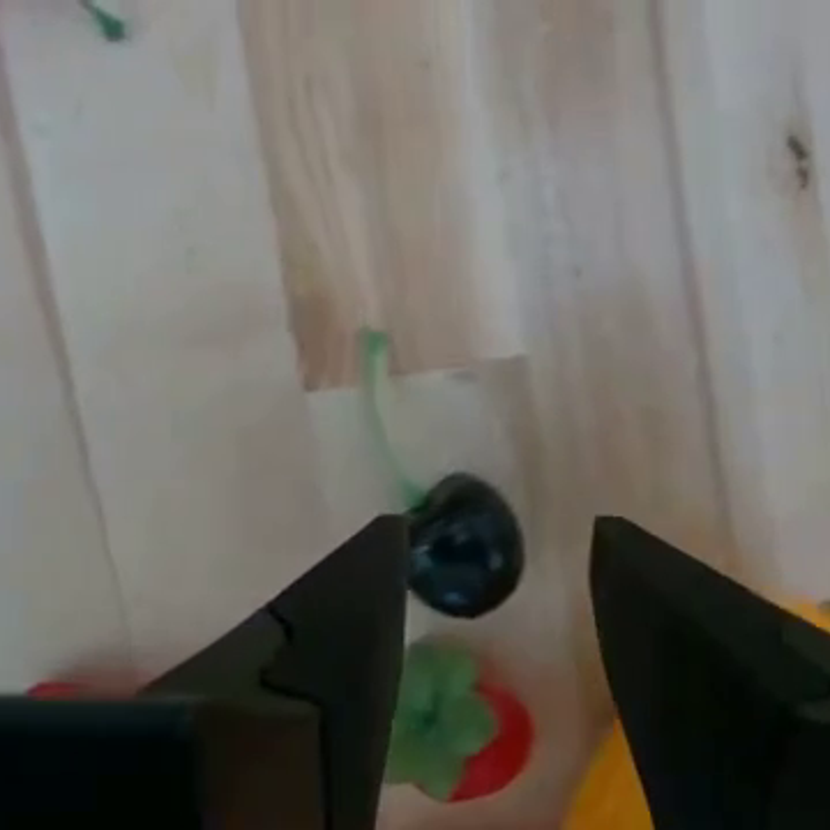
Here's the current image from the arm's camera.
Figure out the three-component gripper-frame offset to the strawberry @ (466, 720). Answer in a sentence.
The fingertips will meet the strawberry @ (466, 720) after a gripper-frame move of 0.4 centimetres left, 4.4 centimetres down and 1.2 centimetres forward.

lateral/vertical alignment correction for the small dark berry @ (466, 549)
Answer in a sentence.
To aim the arm at the small dark berry @ (466, 549), jog it 0.5 centimetres left and 1.2 centimetres down.

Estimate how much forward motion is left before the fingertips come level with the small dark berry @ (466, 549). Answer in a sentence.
In the pointing direction, the distance still to close between the jaws and the small dark berry @ (466, 549) is 1.8 centimetres.

